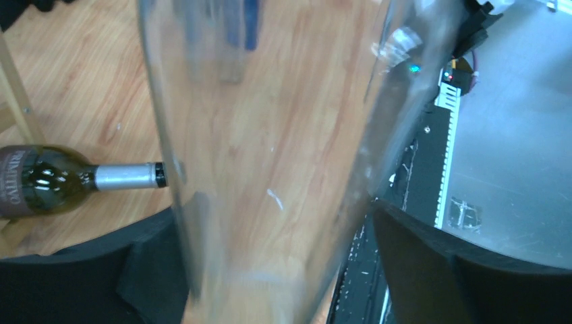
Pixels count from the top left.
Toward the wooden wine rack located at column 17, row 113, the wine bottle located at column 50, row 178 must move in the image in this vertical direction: up.
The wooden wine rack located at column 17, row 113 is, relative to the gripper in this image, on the left.
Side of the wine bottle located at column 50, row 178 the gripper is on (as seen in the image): right
